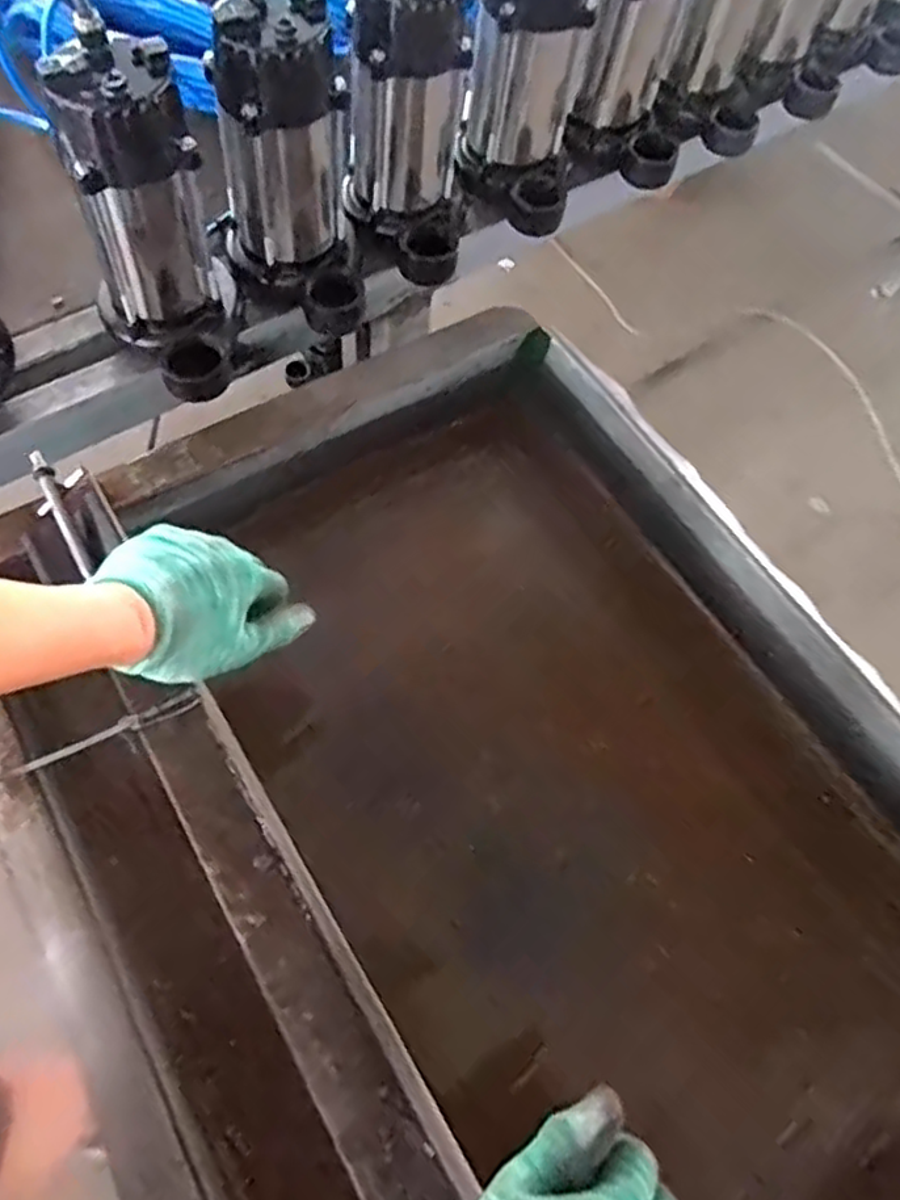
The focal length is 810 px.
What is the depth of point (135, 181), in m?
0.575
